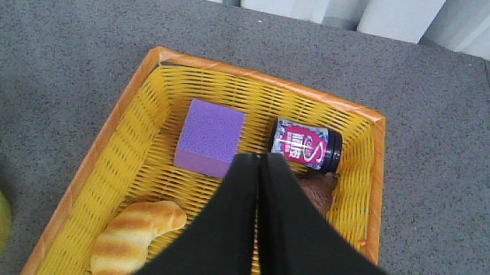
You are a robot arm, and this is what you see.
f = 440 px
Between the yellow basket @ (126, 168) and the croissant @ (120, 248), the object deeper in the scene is the yellow basket.
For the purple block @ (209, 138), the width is 5.9 cm.
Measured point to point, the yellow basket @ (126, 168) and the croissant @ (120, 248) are 8.6 cm apart.
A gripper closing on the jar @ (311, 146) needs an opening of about 4.2 cm.
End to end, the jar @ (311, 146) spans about 8.0 cm.
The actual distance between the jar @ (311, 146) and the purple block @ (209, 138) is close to 11.6 cm.
